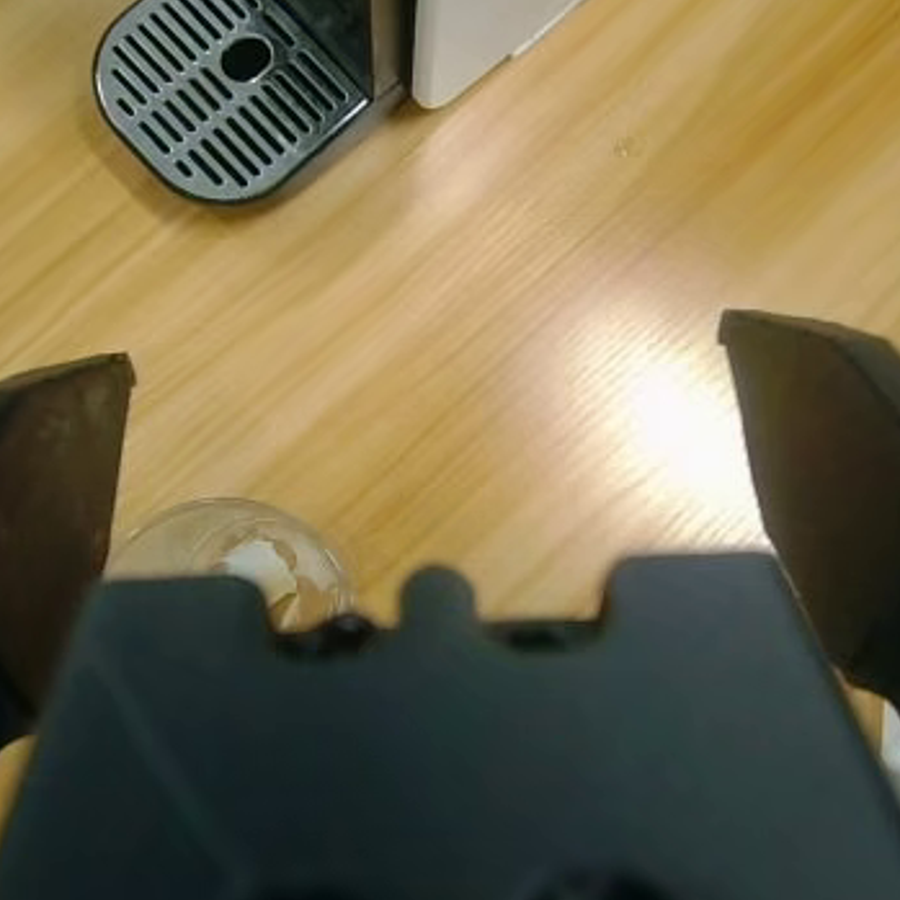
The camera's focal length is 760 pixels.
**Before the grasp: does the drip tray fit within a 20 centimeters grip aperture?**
Yep.

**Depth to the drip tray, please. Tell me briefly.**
Around 27.4 centimeters.

